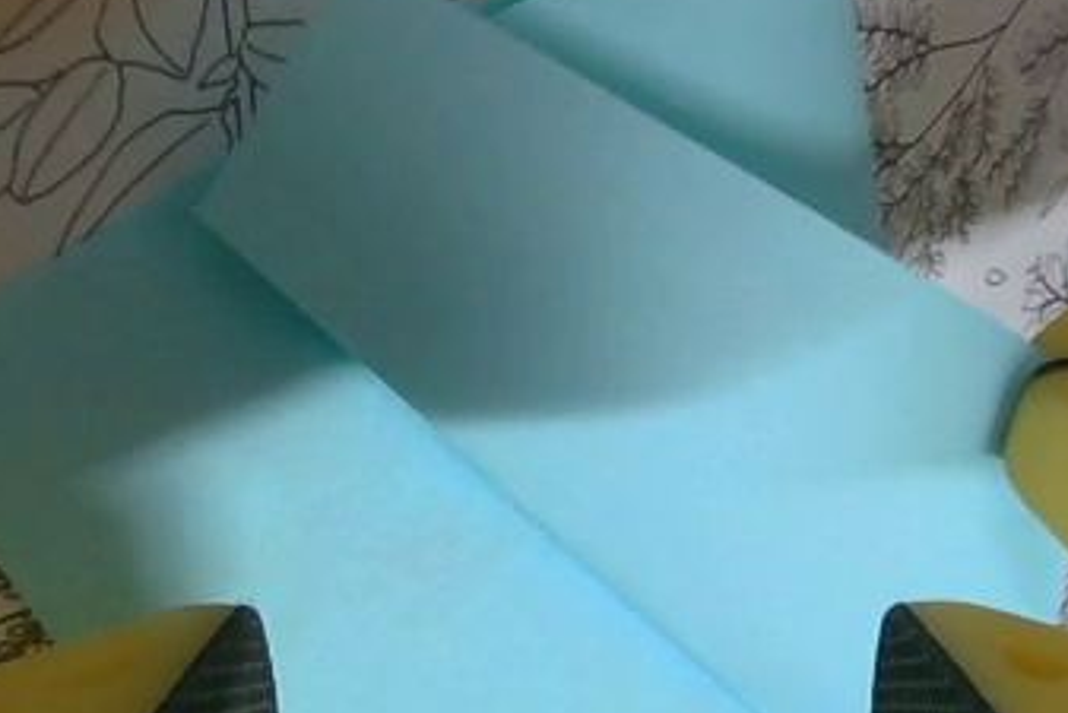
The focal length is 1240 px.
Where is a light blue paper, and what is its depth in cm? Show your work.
Pixel: (733, 404)
Edges: (517, 502), (781, 194)
Size in the image = √((781 - 517)² + (502 - 194)²) = 406 px
True size ≈ 3.7 cm
Distance = focal length · true size / size in the image = 1240 · 3.7 / 406 = 11.3 cm
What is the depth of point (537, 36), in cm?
10.8
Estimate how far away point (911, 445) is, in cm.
13.0
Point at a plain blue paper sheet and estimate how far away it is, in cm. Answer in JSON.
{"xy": [572, 546], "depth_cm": 12.2}
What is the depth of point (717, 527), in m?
0.13
